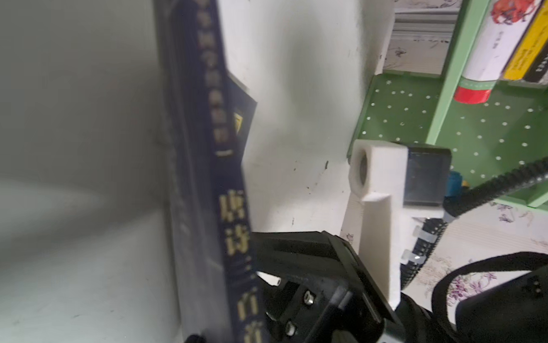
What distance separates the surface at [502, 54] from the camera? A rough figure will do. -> 225mm.
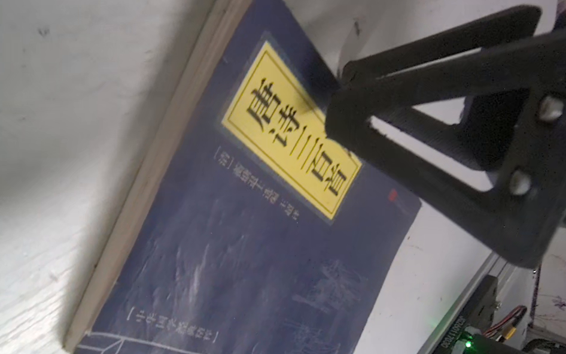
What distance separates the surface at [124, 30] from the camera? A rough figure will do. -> 124mm.
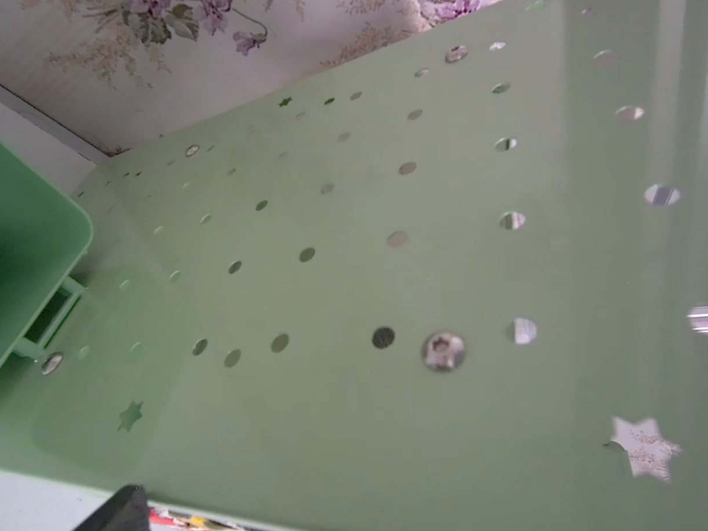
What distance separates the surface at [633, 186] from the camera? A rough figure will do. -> 93mm.
